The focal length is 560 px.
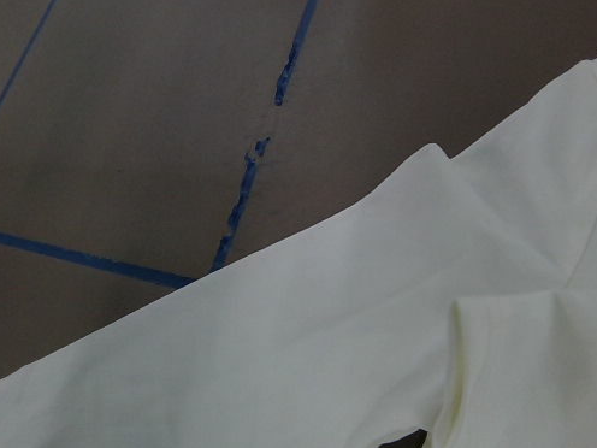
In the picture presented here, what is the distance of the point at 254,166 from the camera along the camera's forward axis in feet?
1.310

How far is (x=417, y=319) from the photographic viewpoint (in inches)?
11.53

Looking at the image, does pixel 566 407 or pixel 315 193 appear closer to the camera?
pixel 566 407

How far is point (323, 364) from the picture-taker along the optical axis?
310mm

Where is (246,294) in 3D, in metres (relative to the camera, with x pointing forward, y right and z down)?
(0.357, -0.033, 0.045)

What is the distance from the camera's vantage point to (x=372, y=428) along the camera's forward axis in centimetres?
28.2

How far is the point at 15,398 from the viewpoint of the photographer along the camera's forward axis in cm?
42.9

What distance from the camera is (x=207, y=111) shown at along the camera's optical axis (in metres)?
0.450

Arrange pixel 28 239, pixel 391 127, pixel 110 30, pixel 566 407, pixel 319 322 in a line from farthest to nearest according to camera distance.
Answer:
pixel 110 30 → pixel 28 239 → pixel 391 127 → pixel 319 322 → pixel 566 407

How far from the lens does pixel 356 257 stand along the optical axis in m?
0.327

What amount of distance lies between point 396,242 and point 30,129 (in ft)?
1.434

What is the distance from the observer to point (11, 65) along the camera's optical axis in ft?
2.176

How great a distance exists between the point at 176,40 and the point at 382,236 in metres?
0.304

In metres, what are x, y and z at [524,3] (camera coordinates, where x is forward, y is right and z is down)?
(0.338, 0.140, -0.137)

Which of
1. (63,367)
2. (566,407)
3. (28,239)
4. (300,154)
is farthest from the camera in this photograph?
(28,239)

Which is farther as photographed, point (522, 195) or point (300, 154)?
point (300, 154)

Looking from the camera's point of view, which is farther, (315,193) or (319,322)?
(315,193)

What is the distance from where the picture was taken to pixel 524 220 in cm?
28.5

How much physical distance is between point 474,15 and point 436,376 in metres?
0.229

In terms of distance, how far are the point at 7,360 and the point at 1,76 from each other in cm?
37.2

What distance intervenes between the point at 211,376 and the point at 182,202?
138mm

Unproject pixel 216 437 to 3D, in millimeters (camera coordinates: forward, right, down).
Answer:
(327, -48, 124)

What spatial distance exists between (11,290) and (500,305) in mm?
408
